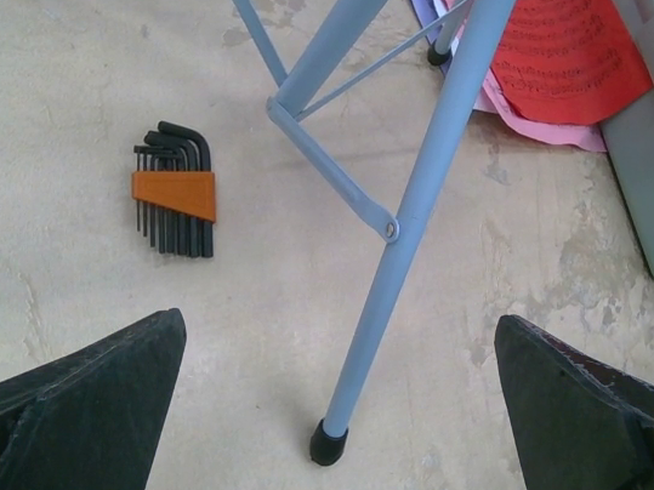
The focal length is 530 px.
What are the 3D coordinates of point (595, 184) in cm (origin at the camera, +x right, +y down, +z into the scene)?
(27.9, -6.2, 52.3)

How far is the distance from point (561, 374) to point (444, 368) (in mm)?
280

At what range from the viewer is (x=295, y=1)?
0.416 meters

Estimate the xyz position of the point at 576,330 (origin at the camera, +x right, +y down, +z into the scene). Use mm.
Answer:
(217, 74, 440)

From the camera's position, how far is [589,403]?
3.33 inches

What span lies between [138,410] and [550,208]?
443 mm

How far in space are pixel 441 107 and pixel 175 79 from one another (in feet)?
0.705

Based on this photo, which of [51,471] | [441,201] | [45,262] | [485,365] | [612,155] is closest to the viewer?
[51,471]

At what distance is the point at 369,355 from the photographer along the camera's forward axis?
0.838 feet

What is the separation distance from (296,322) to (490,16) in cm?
21.2

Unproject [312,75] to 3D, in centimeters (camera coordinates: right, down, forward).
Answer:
(-0.7, -9.1, 28.3)

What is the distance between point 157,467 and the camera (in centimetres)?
26.9

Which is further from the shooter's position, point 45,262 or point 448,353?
point 448,353

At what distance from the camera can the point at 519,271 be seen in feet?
1.416

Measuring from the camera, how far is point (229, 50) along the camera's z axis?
372 mm

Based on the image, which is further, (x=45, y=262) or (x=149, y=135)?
(x=149, y=135)

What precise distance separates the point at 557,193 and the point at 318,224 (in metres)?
0.266

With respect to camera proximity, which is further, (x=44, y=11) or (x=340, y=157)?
(x=340, y=157)

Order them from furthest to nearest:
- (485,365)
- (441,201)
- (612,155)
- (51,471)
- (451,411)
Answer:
(612,155), (441,201), (485,365), (451,411), (51,471)

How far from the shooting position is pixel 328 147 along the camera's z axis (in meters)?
0.383

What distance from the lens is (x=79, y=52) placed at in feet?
1.055

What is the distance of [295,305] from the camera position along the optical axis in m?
0.332

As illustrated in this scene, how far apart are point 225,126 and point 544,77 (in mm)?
363
